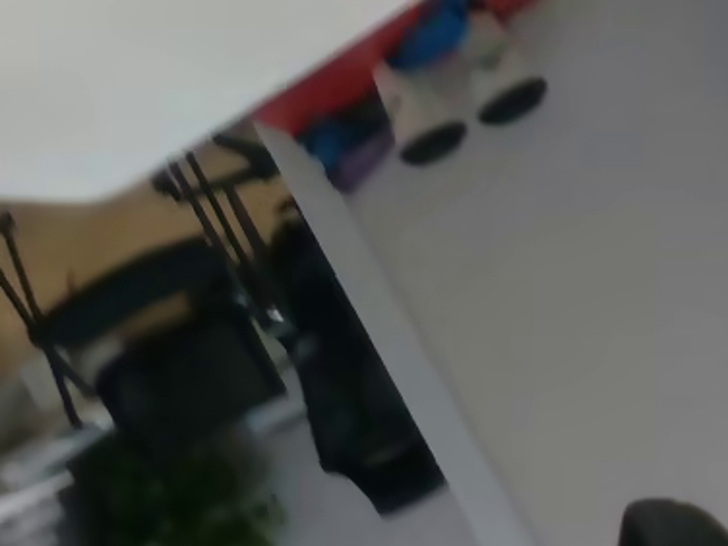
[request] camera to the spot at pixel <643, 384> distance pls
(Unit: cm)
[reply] Around 163.8 cm.
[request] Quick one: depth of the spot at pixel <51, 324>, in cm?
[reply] 293.2 cm.
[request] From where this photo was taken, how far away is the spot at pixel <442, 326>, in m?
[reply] 1.759 m or so.
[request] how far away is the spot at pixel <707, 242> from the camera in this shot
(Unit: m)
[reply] It's about 1.588 m away.
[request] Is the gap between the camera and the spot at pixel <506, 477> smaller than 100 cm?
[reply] Nope
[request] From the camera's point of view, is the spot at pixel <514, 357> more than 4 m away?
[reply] Nope
